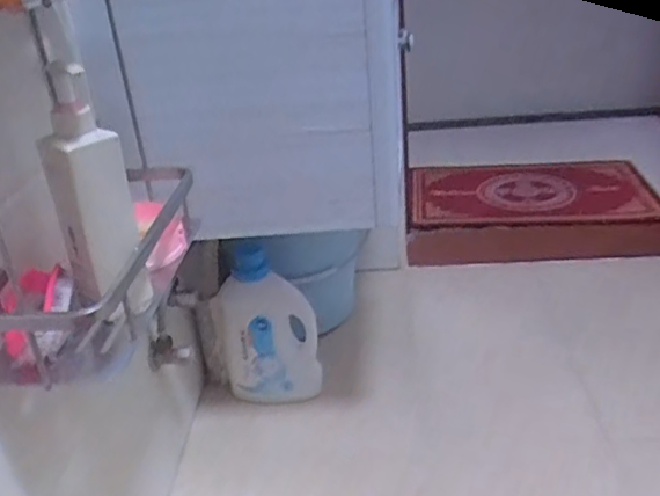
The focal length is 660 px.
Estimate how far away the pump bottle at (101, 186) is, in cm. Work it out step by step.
Endpoints: (71, 62), (134, 312)
Real size ≈ 23.7 cm
Apparent size = √((134 - 71)² + (312 - 62)²) = 258 px
Depth = focal length · real size / apparent size = 660 · 23.7 / 258 = 60.6 cm
